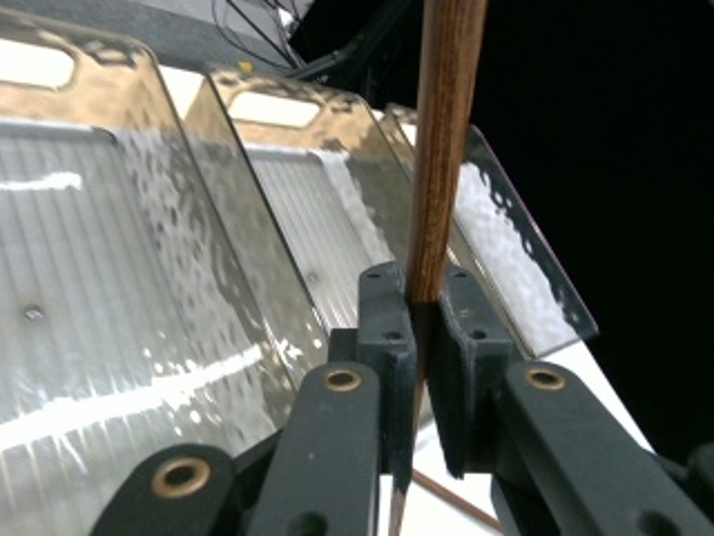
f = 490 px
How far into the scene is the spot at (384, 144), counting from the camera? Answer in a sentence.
It's roughly 16.8 inches from the lens.
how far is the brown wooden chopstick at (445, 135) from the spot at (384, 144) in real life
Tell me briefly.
Around 14.6 inches, point to point.
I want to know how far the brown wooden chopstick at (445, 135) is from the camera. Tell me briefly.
Maybe 2.7 inches.
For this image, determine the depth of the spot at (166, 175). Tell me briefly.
Somewhere near 11.3 inches.
